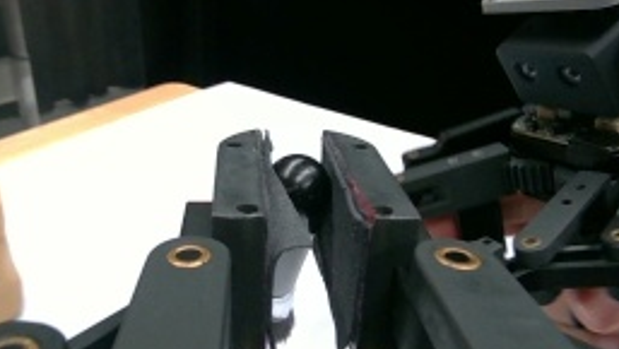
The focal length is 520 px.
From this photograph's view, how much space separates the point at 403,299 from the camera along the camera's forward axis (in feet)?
0.257

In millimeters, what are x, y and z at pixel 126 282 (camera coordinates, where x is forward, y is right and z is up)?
(325, -117, -70)

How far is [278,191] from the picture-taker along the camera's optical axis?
0.098m

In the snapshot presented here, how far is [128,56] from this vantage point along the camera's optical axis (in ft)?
7.786

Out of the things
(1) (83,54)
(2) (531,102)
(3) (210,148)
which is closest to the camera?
(2) (531,102)

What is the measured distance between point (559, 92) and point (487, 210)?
56 millimetres

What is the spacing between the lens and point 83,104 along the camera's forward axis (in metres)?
2.316

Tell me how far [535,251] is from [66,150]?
44.2 centimetres

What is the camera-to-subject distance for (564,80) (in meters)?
0.210

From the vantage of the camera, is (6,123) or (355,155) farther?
(6,123)

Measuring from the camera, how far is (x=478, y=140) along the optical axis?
0.248m

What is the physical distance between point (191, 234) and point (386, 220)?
3.2 centimetres

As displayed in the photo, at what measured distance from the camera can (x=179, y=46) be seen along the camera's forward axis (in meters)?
1.567

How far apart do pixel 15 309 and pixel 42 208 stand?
127mm

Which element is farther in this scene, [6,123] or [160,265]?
[6,123]

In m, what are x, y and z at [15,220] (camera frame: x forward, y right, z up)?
(0.371, -0.222, -0.035)

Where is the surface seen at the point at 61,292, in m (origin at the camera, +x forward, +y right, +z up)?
(0.311, -0.155, -0.074)

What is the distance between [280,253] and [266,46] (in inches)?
59.91

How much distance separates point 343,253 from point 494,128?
177mm

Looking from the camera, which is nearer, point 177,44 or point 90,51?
point 177,44

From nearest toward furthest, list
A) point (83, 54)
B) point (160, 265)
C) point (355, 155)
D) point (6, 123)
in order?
point (160, 265) < point (355, 155) < point (6, 123) < point (83, 54)

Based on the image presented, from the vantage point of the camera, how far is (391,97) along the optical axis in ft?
4.448

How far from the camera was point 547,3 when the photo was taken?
0.203 meters
